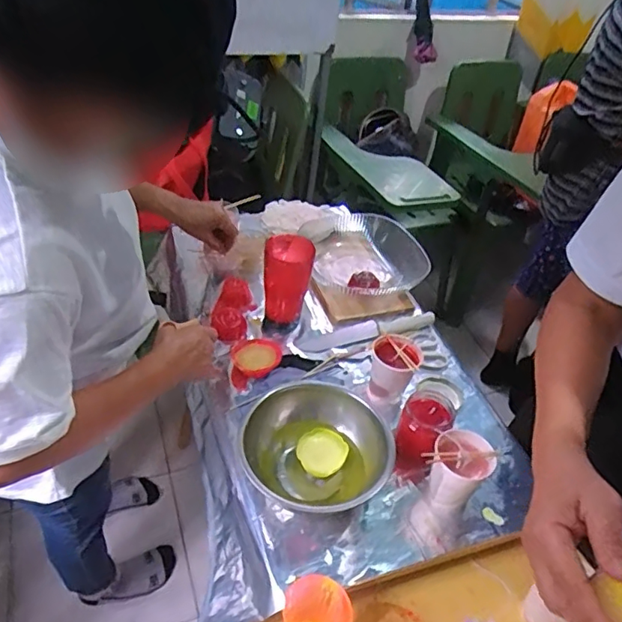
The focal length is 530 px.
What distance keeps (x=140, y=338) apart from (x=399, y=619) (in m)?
0.494

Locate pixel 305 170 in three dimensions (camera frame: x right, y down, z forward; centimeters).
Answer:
(-1.8, -43.1, 166.1)

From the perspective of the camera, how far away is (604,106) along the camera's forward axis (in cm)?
112.7

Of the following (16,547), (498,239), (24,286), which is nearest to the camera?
(24,286)

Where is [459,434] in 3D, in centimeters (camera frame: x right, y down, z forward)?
(18.9, 15.7, 67.8)

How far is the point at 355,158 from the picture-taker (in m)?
1.658

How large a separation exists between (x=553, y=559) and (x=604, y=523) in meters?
0.047

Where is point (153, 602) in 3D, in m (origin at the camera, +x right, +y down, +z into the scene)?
(-0.368, 0.682, 1.218)

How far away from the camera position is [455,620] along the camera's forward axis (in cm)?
62.7

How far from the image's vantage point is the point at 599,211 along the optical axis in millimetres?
571

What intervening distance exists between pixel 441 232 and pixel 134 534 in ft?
4.506

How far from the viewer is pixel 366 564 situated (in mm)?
615

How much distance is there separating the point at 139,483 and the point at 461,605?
3.308 ft

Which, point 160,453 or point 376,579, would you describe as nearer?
point 376,579

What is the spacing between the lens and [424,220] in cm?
176.4

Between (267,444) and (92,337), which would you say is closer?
(92,337)

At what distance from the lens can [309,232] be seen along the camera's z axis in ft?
3.470

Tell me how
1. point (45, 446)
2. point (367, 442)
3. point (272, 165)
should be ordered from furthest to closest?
point (272, 165) > point (367, 442) > point (45, 446)

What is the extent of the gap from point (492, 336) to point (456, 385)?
3.891 feet

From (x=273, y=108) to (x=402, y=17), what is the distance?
0.516m

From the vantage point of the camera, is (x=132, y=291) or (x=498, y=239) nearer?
(x=132, y=291)

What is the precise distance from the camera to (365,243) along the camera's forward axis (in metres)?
1.093

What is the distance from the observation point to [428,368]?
2.842ft
